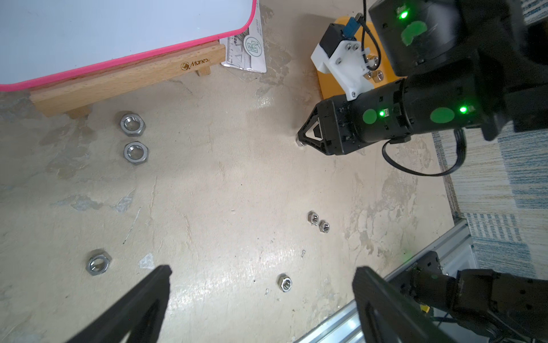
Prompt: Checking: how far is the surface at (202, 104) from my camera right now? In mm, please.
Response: Approximately 274 mm.

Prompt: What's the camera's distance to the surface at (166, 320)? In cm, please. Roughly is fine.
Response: Somewhere near 22 cm.

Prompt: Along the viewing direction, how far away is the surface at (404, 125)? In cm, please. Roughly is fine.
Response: 19 cm, roughly.

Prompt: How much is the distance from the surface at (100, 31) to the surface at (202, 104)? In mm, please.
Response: About 123 mm.

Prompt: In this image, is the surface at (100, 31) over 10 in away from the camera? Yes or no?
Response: No.

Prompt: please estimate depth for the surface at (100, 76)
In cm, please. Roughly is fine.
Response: I'd say 18 cm.

